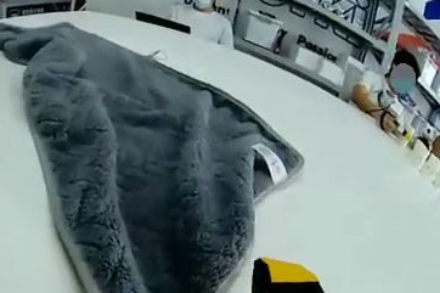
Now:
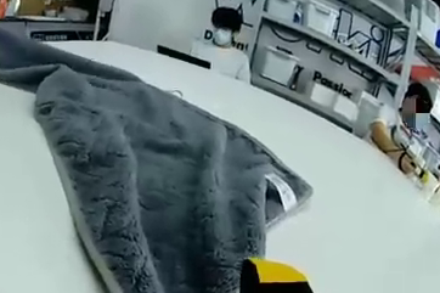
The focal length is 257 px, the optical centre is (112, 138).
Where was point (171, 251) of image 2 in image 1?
[152, 236]
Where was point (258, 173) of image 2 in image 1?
[245, 143]
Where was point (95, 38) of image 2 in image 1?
[72, 8]
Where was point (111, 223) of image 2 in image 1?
[85, 208]
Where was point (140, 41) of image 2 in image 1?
[118, 10]
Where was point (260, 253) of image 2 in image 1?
[249, 235]
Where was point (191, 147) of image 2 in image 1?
[172, 118]
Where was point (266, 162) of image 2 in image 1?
[254, 131]
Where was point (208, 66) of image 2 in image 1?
[188, 30]
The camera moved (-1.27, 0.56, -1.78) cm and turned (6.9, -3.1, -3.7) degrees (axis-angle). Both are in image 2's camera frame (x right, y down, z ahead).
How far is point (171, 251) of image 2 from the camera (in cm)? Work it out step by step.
Same point in image 1: (152, 236)
Lens distortion: too large to triangulate
Estimated depth ≈ 17.4 cm
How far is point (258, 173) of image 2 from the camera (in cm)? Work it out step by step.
Same point in image 1: (245, 143)
Lens distortion: too large to triangulate
Estimated depth ≈ 27.2 cm
